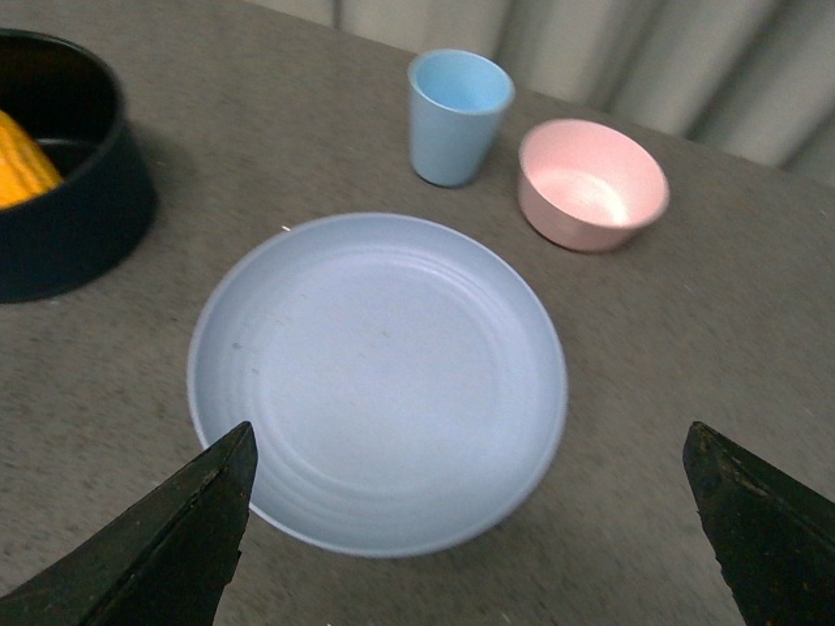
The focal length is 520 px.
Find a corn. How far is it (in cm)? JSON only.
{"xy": [30, 175], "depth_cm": 32.5}
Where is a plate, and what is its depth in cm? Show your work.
Position in the image: (389, 359)
Edge pixels: (188, 385), (566, 385)
Span in pixels = 566 - 188 = 378 px
Physical span ≈ 21.5 cm
Distance = focal length * physical span / span in pixels = 520 * 21.5 / 378 = 29.6 cm
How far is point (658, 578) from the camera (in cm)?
28.6
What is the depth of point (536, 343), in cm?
33.2
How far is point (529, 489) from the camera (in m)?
0.271
